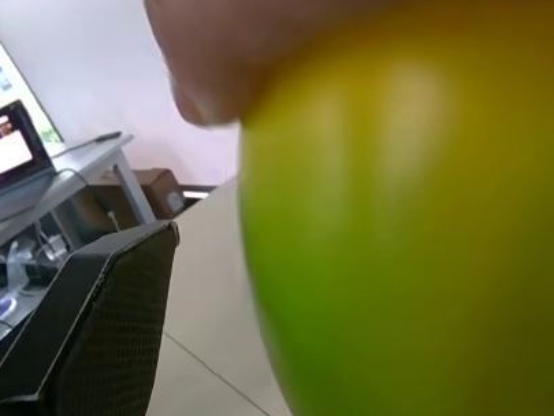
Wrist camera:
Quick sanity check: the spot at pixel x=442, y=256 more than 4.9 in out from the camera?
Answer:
No
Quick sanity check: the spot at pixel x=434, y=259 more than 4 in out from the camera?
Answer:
No
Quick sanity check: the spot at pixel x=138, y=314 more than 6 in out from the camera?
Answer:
No
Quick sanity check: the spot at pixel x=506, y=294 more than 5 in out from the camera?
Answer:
No
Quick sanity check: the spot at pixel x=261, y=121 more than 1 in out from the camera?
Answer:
Yes
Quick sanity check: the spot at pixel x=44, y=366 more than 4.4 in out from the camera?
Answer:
No
